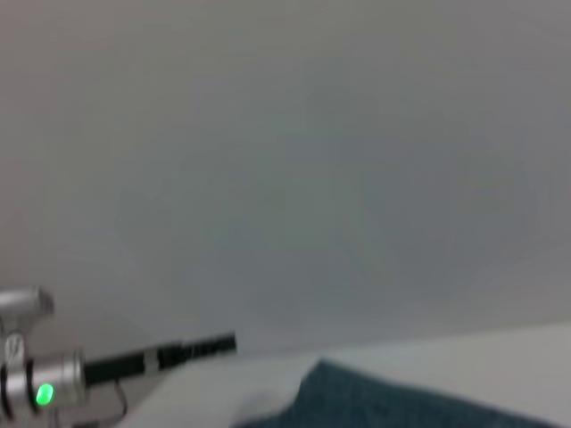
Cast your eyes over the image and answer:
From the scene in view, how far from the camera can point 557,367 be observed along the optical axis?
489 mm

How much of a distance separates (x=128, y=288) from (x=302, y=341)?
28.2cm

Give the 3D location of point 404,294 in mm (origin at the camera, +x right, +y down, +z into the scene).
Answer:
(119, 84, 570)

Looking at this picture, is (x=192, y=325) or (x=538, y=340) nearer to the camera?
(x=538, y=340)

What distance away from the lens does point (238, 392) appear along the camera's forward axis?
0.77 meters

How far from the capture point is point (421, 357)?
60.0cm

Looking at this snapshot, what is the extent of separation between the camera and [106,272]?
0.81m

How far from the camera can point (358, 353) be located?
0.68m

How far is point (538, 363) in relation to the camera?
50.5 cm

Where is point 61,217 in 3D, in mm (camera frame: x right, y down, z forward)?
(-330, 3, 779)

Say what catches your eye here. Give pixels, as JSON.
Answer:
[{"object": "shorts", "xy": [384, 400]}]

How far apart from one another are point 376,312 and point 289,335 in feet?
0.48

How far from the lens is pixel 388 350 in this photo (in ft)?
2.11

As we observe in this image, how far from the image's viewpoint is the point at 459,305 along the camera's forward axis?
1.809ft

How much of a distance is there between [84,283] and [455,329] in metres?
0.56

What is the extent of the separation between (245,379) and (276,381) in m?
0.07

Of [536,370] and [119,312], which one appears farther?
[119,312]
